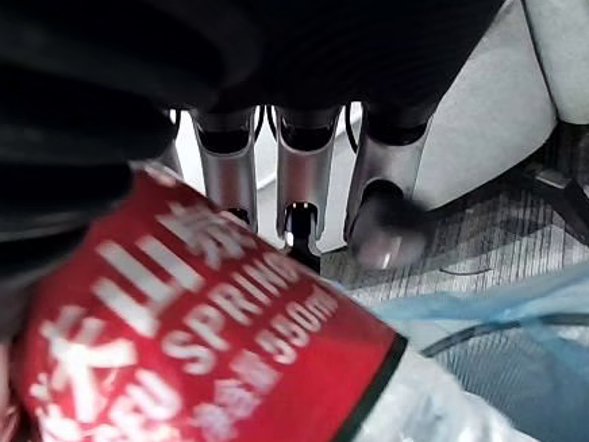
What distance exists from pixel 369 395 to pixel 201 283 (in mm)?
36

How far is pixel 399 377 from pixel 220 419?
0.110 ft

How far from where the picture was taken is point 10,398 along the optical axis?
0.234 feet

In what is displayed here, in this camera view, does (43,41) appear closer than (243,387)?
Yes

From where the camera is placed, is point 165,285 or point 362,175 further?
point 362,175

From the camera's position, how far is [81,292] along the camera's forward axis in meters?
0.07

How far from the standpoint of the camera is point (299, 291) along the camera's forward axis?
0.08m

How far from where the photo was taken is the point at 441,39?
0.222 ft

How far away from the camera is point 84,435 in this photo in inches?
2.51

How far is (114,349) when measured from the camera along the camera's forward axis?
0.07 meters

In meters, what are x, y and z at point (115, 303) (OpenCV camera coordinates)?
(-0.032, 0.015, 0.069)

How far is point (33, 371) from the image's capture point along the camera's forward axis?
67 mm

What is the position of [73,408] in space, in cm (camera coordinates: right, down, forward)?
(-3.7, 3.2, 6.5)

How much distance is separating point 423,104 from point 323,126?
0.04 m

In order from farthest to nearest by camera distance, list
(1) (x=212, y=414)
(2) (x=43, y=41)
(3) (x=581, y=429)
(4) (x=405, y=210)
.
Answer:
(3) (x=581, y=429) → (4) (x=405, y=210) → (1) (x=212, y=414) → (2) (x=43, y=41)

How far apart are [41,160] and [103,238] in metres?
0.03

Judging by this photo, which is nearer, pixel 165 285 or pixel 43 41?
pixel 43 41

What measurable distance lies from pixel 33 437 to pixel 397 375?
69 mm

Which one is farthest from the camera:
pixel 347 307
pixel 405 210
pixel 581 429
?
pixel 581 429

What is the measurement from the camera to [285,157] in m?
0.13

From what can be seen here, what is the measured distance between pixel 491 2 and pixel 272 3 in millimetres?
34

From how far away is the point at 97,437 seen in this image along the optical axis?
0.06 meters

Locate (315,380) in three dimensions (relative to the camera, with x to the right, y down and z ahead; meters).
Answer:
(0.004, 0.028, 0.069)
